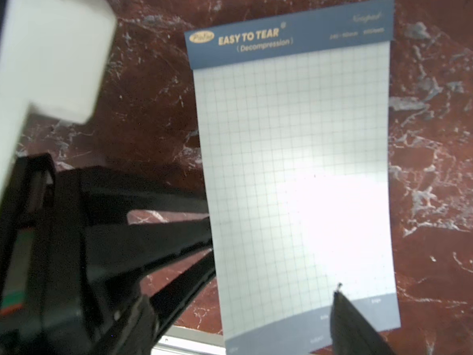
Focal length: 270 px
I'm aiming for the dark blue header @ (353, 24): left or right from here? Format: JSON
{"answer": "right"}
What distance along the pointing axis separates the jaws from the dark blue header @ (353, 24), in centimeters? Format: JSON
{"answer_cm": 7.4}
